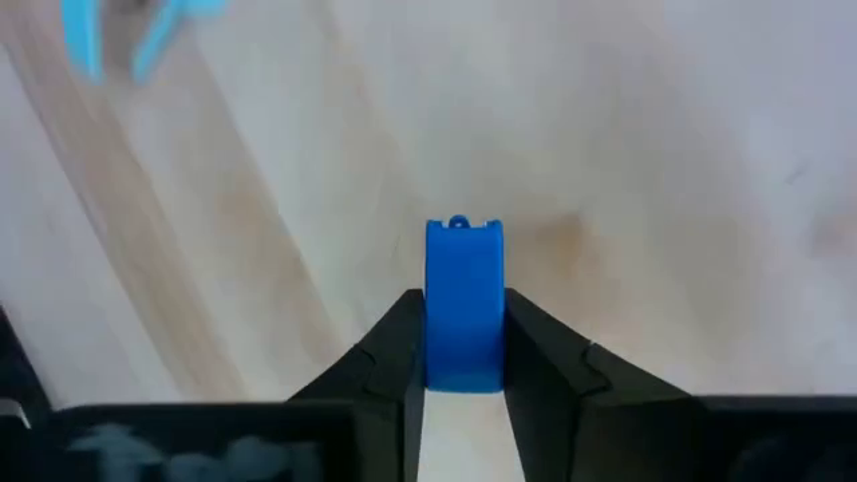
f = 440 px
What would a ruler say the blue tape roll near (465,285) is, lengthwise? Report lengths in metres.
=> 0.038 metres
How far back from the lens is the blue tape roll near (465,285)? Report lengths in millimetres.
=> 95 millimetres
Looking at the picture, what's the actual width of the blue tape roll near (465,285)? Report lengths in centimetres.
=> 1.7 centimetres
